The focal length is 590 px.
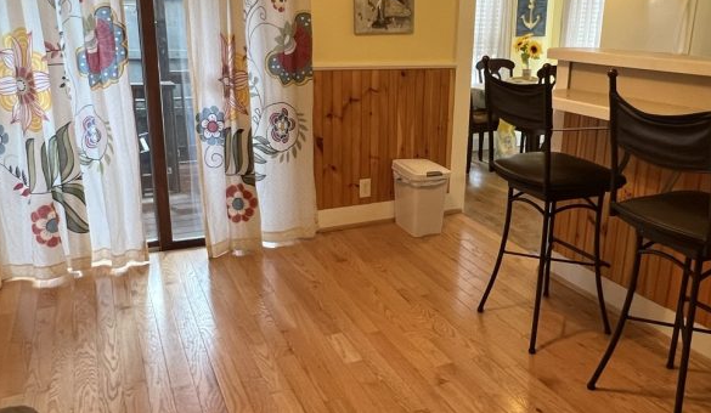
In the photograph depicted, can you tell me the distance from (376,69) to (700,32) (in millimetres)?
2131

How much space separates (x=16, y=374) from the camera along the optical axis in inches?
93.0

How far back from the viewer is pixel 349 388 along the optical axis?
2.24m

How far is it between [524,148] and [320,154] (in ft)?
5.65

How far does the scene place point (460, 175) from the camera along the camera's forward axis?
4146 mm

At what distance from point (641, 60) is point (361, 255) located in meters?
1.81

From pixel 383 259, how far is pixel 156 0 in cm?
188

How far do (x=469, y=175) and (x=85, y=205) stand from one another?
126 inches

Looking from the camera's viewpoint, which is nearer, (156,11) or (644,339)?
(644,339)

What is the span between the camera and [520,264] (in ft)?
10.9

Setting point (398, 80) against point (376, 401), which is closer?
point (376, 401)

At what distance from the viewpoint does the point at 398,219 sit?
3.93m

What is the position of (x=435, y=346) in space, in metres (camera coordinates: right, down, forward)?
(0.35, 0.59, 2.50)

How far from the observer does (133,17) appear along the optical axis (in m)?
3.20

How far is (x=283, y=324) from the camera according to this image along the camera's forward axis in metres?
2.71

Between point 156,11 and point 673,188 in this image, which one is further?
point 156,11

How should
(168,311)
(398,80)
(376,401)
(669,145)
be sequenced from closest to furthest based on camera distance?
(669,145)
(376,401)
(168,311)
(398,80)

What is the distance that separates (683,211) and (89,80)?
8.84ft

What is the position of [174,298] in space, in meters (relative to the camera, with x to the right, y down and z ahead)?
(-0.88, 0.45, 2.98)

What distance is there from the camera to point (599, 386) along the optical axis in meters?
2.20

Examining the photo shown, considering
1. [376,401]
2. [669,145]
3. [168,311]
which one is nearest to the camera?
[669,145]

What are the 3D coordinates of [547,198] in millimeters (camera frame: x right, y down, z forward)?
(771, -34, 2285)

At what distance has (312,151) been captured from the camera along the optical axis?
11.8ft
